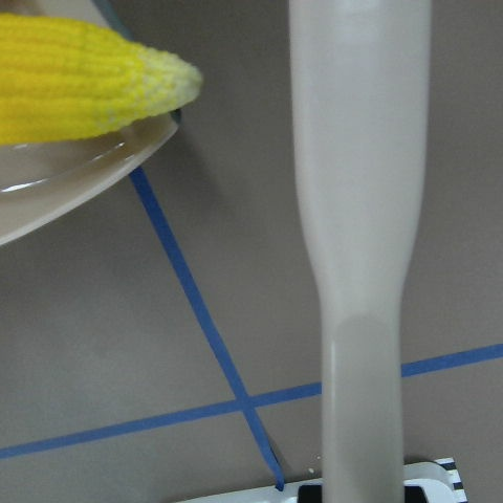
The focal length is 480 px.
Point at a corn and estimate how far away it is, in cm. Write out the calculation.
Position in the image: (65, 79)
Edge pixels: (92, 25), (92, 136)
Size in the image = 136 - 25 = 111 px
True size: about 3.9 cm
Distance = focal length * true size / size in the image = 480 * 3.9 / 111 = 16.9 cm
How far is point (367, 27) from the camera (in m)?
0.111
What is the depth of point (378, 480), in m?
0.122
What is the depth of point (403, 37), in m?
0.114
